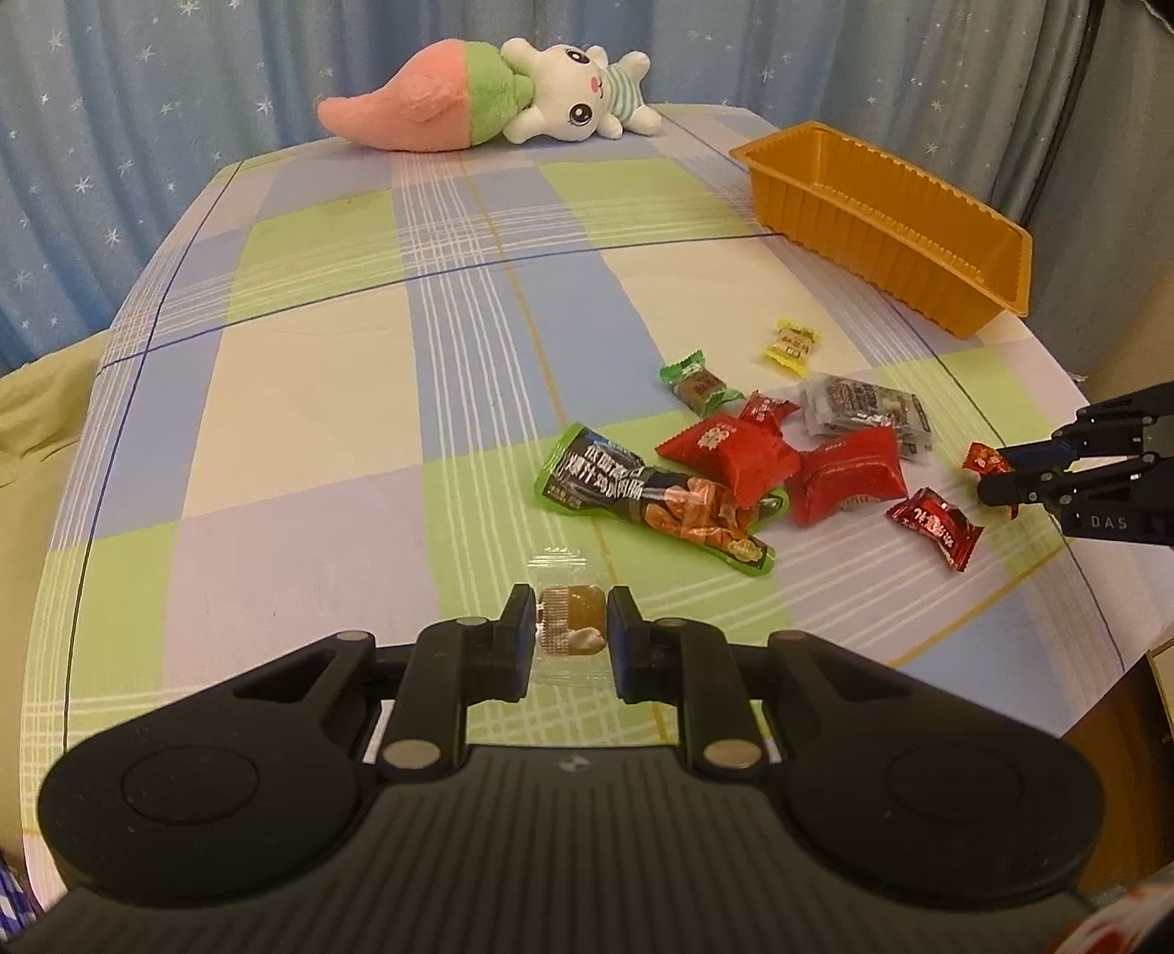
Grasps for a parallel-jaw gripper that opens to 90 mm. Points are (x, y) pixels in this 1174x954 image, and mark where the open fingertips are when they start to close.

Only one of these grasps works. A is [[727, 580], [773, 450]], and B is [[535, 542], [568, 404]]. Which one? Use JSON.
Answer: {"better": "A", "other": "slips"}

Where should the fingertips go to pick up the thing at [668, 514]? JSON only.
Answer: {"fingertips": [[678, 558], [685, 416]]}

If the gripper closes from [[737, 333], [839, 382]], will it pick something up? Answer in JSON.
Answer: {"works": true}

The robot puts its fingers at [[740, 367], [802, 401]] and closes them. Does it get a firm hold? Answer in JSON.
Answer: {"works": false, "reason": "misses"}

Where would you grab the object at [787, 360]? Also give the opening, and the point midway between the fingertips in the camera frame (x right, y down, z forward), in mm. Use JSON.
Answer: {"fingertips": [[759, 336], [823, 363]], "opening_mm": 46, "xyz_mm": [141, -75, 331]}

